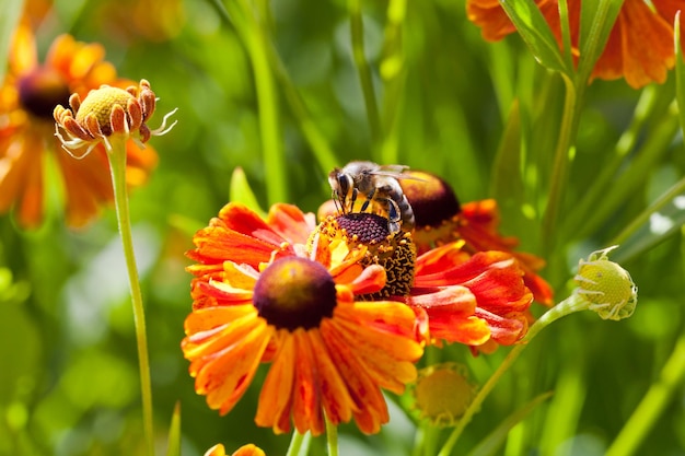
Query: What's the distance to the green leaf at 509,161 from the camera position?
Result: 0.322 m or so.
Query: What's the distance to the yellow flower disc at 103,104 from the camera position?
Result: 0.259 m or so.
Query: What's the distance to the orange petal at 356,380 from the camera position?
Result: 0.249 m or so.
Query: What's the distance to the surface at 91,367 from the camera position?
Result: 0.433 m or so.
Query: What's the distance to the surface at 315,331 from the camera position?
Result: 0.252 m or so.
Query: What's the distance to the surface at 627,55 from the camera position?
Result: 0.302 m or so.
